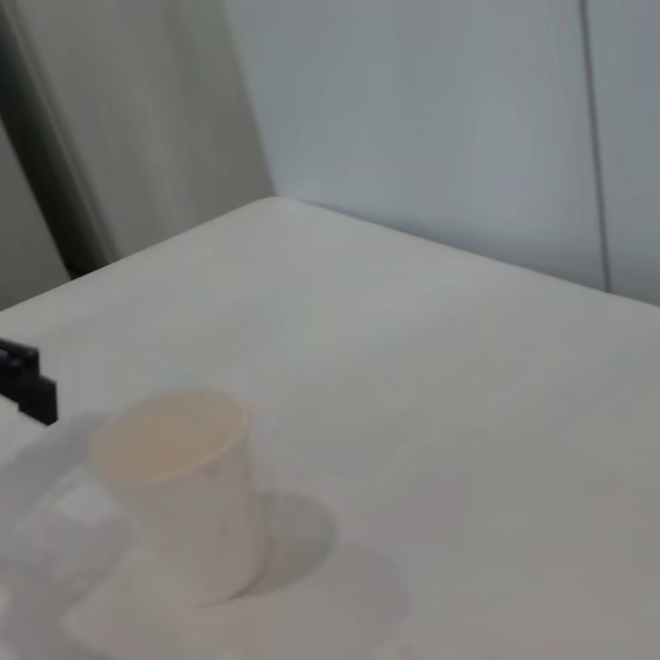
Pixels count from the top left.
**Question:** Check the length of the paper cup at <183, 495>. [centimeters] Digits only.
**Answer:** 9.7

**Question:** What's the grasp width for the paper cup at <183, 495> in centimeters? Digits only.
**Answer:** 6.3

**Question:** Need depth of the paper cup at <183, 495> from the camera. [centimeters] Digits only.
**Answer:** 34.3

